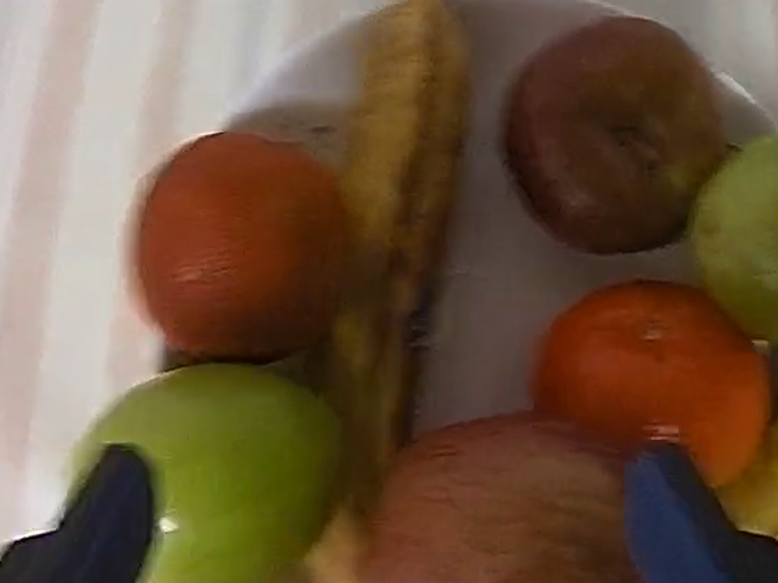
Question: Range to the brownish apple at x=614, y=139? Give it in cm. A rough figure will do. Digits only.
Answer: 21

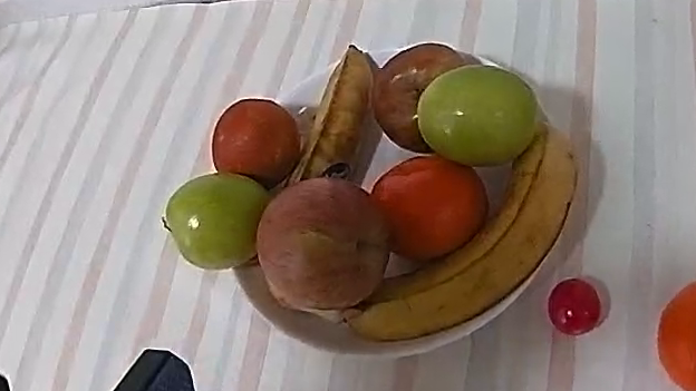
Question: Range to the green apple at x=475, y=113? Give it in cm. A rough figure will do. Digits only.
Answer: 35

